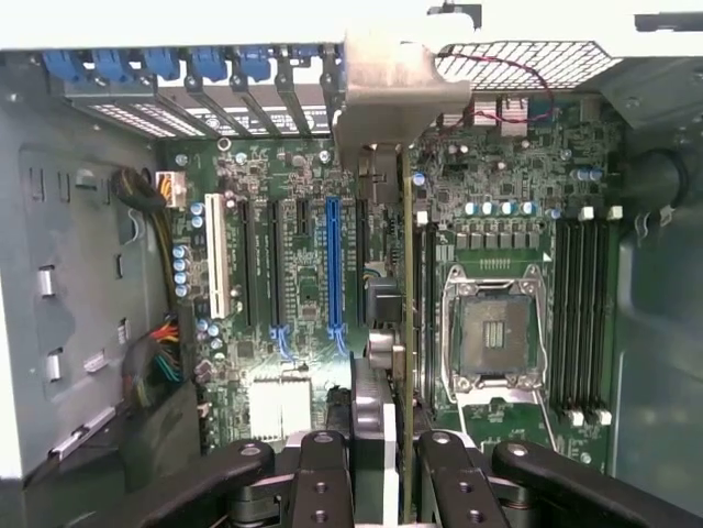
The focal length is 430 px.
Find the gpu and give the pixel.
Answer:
(406,331)

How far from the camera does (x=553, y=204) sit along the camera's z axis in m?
0.306

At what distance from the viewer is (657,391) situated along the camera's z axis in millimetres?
275

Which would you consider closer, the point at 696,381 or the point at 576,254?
the point at 696,381

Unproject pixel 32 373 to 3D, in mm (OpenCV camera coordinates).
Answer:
(-133, 44, 179)

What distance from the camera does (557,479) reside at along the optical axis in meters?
0.088

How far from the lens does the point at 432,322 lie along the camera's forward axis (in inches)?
12.27

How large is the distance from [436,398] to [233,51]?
0.849ft

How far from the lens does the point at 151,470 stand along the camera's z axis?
0.229 meters

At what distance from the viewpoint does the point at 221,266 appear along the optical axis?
297 millimetres

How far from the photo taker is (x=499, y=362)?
12.45 inches

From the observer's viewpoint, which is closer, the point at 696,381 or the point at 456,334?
the point at 696,381

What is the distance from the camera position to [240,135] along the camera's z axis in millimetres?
295

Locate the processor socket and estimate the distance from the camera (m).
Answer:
(500, 336), 0.316 m

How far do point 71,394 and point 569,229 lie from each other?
31.9 cm

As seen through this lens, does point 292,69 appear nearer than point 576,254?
Yes

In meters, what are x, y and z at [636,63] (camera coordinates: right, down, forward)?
(0.143, -0.103, 0.213)

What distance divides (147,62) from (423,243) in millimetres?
199

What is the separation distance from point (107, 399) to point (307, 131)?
0.651 feet
